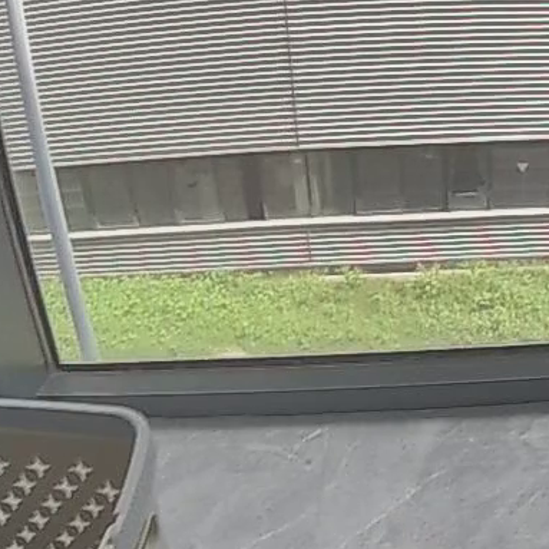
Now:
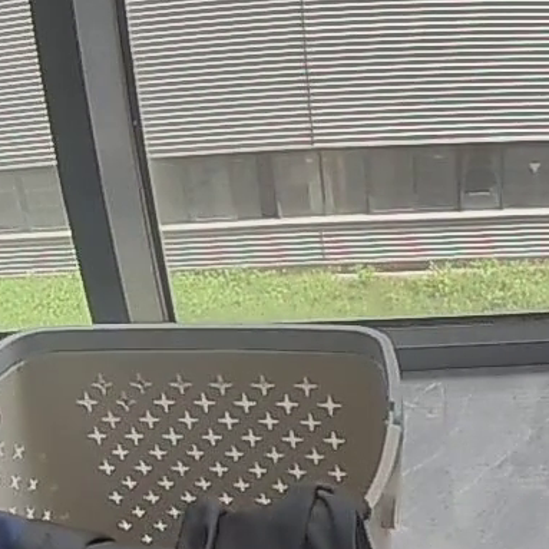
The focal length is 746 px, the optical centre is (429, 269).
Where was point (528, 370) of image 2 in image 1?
[424, 415]
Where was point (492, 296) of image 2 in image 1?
[389, 332]
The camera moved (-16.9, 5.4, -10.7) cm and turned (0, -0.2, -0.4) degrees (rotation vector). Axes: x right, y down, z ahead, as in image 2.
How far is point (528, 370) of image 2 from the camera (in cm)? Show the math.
In image 1: (424, 415)
Lens distortion: small
Corrected for the turn = (424, 415) rotated by (0, 0.2, 0.4) degrees = (426, 415)
Parallax in x = 426 − 528 = -102 px
Pixels from centre = 426 − 429 = -3 px
Depth = (focal length × move right − pixels from centre × move ahead) ÷ parallax = (746 × (-16.9) − (-3) × (-10.7)) ÷ (-102) = (-12607.4 − 32.1) ÷ (-102) = -12639.5 ÷ (-102) = 123.9 cm
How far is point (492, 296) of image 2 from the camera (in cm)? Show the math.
In image 1: (389, 332)
Lens distortion: small
Corrected for the turn = (389, 332) rotated by (0, 0.2, 0.4) degrees = (391, 332)
Parallax in x = 391 − 492 = -101 px
Pixels from centre = 391 − 429 = -38 px
Depth = (focal length × move right − pixels from centre × move ahead) ÷ parallax = (746 × (-16.9) − (-38) × (-10.7)) ÷ (-101) = (-12607.4 − 406.6) ÷ (-101) = -13014 ÷ (-101) = 128.9 cm
